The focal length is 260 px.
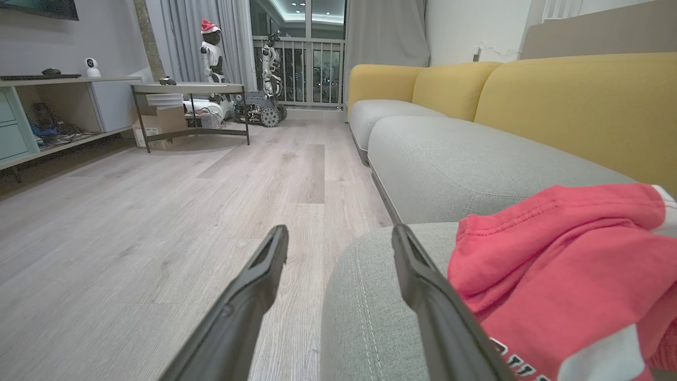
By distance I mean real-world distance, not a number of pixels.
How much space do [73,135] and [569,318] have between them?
2.352m

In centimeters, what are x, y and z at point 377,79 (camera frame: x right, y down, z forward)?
(39.9, -111.1, 262.9)

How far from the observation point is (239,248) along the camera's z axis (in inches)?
36.01

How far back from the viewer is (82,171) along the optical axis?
157.5 centimetres

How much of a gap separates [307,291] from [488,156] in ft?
2.054

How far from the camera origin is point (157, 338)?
59.0 centimetres

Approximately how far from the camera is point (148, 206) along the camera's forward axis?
118.0cm

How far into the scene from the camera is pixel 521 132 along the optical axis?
1.185 m

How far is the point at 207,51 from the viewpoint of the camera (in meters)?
2.858

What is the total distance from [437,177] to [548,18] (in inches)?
66.65

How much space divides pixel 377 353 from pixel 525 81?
142.1 cm

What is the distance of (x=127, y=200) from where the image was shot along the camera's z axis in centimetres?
122.5

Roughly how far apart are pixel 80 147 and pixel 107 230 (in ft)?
5.494

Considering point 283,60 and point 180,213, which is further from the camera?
point 283,60

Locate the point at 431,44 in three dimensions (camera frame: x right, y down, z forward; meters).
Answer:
(1.100, -1.704, 3.047)

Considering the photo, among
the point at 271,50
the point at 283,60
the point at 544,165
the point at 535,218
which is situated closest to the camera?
the point at 535,218

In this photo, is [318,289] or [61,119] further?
[61,119]

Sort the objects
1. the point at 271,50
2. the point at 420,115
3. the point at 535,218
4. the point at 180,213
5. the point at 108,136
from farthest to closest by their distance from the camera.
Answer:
the point at 271,50 → the point at 108,136 → the point at 420,115 → the point at 180,213 → the point at 535,218

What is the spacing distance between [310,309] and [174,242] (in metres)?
0.586

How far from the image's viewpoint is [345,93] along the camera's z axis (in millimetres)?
3558

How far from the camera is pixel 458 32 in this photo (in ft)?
7.973

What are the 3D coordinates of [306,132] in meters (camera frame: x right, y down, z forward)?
(-0.325, -0.607, 2.774)

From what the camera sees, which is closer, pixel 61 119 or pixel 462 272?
pixel 462 272
